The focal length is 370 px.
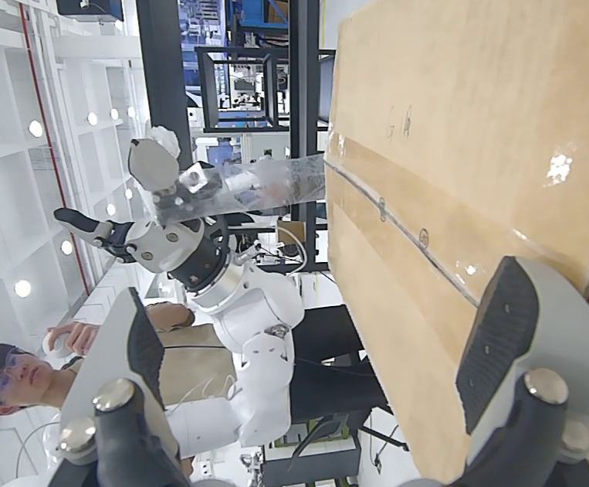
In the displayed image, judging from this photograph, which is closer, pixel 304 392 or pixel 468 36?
pixel 468 36

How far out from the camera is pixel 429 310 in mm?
171

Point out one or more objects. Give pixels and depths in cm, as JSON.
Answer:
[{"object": "box", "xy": [506, 110], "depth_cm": 10.8}]

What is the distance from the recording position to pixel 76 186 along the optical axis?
4.94 metres

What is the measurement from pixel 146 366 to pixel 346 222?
0.24 meters

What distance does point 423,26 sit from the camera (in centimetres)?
16.1

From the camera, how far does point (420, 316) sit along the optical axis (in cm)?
18.2

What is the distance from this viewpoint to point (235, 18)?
3481mm

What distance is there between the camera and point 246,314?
46.2 centimetres

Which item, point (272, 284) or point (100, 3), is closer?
point (272, 284)

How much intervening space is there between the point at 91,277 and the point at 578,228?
5.93 m

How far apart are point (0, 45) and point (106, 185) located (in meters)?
1.99

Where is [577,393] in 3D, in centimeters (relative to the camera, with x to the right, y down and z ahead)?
(5.8, 3.2, 7.0)

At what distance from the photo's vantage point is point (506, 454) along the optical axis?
6.0 centimetres

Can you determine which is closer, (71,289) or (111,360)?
(111,360)

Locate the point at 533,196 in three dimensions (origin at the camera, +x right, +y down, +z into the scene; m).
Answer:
(0.067, -0.012, 0.099)

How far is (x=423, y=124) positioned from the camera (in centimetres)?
16.6

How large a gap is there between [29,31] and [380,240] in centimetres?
560.6
